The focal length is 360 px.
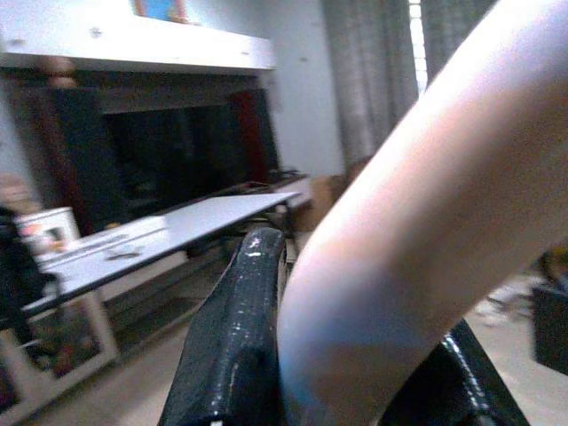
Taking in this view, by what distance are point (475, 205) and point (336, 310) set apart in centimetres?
2.9

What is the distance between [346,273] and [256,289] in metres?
0.02

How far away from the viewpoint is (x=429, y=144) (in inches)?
2.45

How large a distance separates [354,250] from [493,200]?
0.02 metres

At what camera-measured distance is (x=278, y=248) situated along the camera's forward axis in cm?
8.5

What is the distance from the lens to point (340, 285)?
63mm

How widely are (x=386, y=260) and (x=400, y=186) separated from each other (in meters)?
0.01

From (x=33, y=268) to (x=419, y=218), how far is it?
1.08m

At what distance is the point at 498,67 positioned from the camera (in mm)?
58

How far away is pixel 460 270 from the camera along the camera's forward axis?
60mm

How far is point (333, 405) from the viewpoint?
6.0 cm

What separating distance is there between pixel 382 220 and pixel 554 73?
0.03 m

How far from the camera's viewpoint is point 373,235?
2.50 inches

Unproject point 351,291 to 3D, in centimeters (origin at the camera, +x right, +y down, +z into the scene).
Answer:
(1.2, 1.4, 6.2)

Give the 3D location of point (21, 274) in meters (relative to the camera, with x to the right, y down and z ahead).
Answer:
(-0.639, 0.161, 0.871)

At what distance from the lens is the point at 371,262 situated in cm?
6.2

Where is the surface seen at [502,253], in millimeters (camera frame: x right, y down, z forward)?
(38, 8, 61)

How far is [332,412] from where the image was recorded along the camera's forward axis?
0.198 feet
